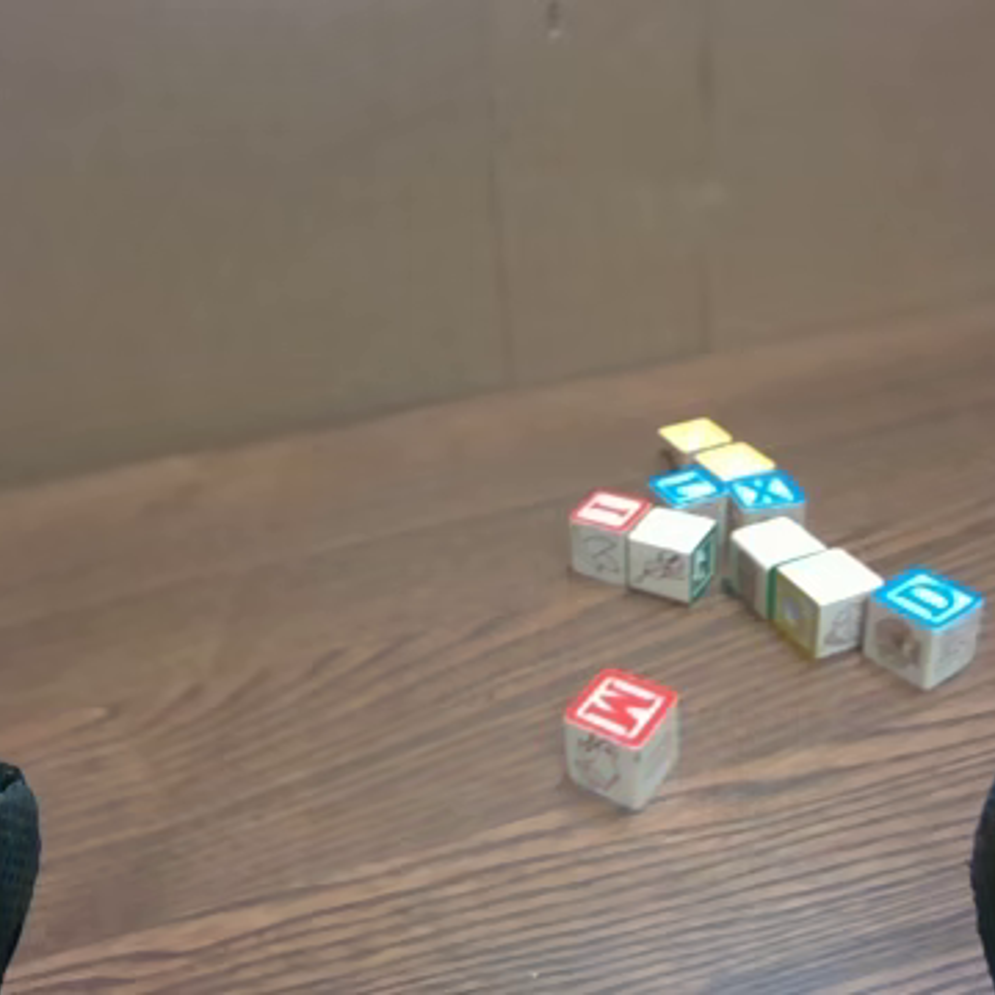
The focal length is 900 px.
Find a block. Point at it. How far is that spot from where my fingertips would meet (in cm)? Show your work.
Where the fingertips would meet: at (483, 817), depth ≈ 9.5 cm
Block: at (620, 719), depth ≈ 30.3 cm
Forward = object depth - fingertip depth = 30.3 - 9.5 = 20.8 cm
Right of the fingertips ≈ 4.4 cm
Down from the fingertips ≈ 4.0 cm
Distance = sqrt(forward^2 + right^2 + down^2) = sqrt(20.8^2 + 4.4^2 + 4.0^2) = 21.6 cm
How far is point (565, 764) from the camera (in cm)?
32.8
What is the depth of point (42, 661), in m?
0.419
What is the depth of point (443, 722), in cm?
35.4
